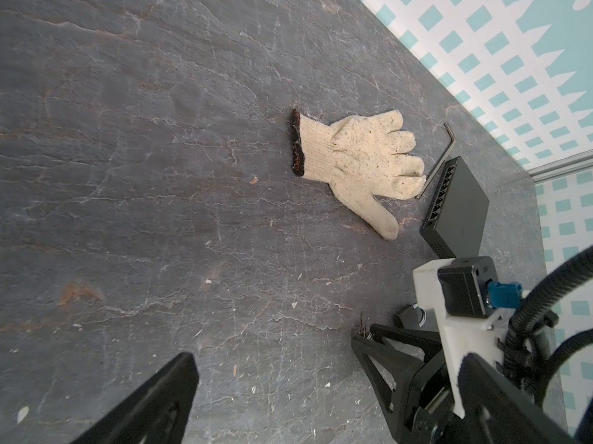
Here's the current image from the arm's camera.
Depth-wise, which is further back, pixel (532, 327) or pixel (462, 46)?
Pixel (462, 46).
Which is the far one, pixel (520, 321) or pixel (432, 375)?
Pixel (432, 375).
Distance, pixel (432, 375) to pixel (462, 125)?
47.0 cm.
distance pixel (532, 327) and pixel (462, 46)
50.2 cm.
